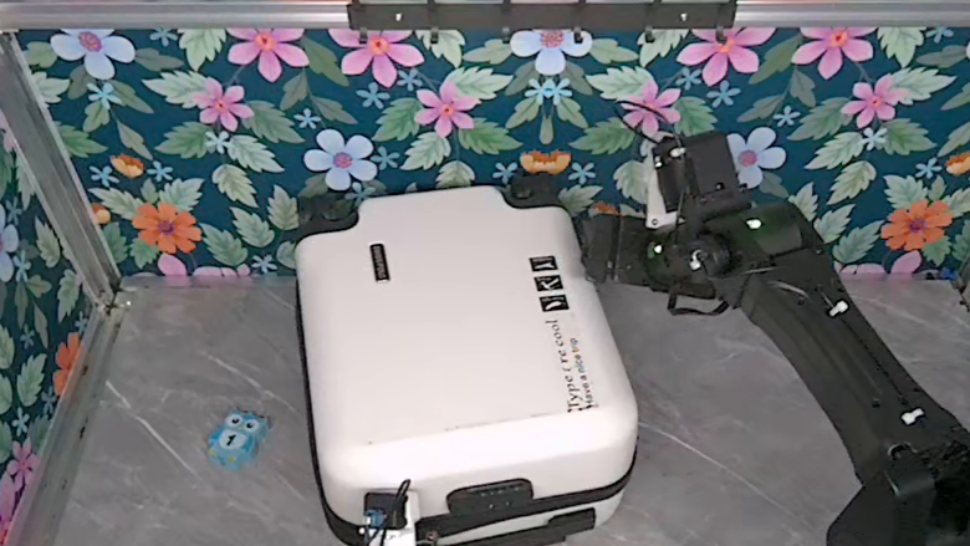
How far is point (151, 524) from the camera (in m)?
0.997
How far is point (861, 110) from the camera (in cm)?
106.8
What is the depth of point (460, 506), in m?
0.841
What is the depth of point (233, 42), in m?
0.990
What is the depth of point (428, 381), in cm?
86.2
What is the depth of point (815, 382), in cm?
65.5
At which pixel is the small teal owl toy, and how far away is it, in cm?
(235, 443), 104.4 cm
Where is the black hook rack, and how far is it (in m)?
(506, 14), 0.941 m
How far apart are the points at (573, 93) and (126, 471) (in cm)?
67.0
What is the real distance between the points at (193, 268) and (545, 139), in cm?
51.3
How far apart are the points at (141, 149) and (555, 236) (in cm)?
52.3
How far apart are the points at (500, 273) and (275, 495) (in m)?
0.360
